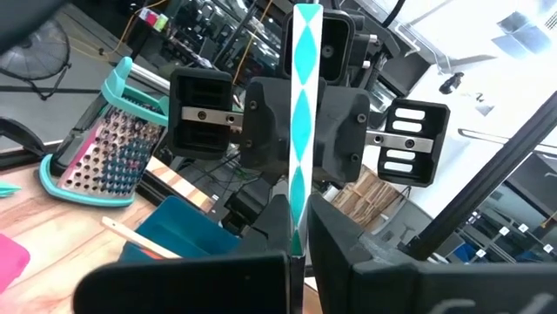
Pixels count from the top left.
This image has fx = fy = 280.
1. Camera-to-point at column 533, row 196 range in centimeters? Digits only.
441
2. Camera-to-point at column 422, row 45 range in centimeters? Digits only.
422
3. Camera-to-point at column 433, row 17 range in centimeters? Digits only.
352
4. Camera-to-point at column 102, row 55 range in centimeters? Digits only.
381
